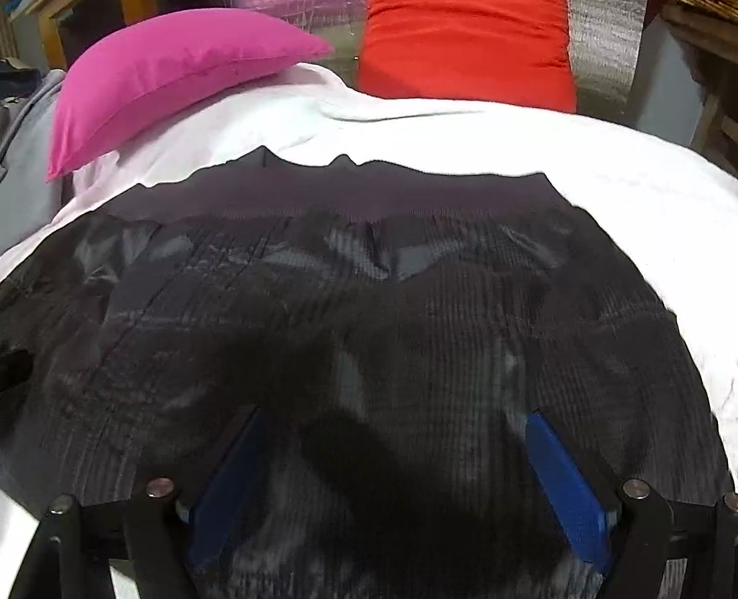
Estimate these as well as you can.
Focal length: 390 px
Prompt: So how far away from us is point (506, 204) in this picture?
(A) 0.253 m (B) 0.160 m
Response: (A) 0.253 m

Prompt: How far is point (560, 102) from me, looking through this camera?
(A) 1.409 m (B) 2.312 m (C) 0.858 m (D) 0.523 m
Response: (D) 0.523 m

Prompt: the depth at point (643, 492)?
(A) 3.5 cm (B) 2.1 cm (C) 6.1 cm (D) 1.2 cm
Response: (C) 6.1 cm

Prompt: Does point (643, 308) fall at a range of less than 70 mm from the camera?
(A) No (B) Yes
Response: (A) No

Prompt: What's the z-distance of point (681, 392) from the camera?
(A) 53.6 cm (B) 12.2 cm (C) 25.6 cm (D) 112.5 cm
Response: (B) 12.2 cm

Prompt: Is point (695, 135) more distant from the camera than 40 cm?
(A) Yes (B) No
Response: (A) Yes

